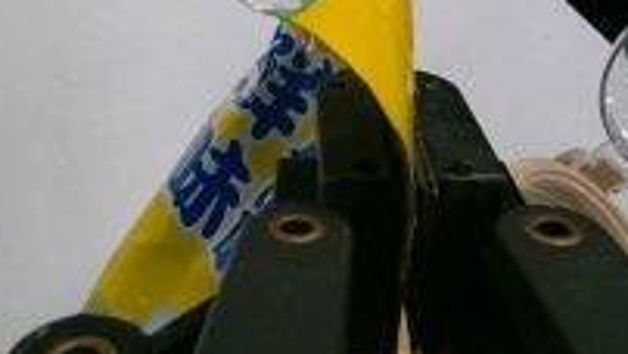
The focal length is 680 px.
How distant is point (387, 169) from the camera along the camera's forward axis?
84mm

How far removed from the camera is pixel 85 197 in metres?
0.254

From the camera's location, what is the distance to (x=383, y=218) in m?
0.083

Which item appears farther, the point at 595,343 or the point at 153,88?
the point at 153,88

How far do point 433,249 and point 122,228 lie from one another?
194 millimetres

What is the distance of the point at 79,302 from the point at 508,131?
0.274 metres

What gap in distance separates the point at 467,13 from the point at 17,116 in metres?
0.308

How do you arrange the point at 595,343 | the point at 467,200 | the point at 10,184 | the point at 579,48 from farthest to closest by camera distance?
the point at 579,48, the point at 10,184, the point at 467,200, the point at 595,343

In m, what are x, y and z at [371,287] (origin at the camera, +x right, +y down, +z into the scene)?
(0.007, 0.013, 0.085)

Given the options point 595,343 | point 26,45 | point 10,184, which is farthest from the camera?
point 26,45

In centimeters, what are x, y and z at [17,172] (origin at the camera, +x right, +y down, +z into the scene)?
(-10.8, -0.2, 24.5)

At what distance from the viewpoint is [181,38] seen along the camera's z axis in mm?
314

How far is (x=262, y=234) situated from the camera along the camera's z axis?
0.074 m

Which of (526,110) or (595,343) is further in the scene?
(526,110)

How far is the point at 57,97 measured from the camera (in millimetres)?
267

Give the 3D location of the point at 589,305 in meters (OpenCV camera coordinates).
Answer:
(0.025, 0.012, 0.062)

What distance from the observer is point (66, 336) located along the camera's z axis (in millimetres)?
62

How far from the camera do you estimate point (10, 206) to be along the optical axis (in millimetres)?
238

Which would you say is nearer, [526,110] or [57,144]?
[57,144]

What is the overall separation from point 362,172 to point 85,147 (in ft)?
0.667

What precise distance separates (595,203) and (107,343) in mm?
234

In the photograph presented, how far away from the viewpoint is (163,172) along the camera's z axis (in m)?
0.276
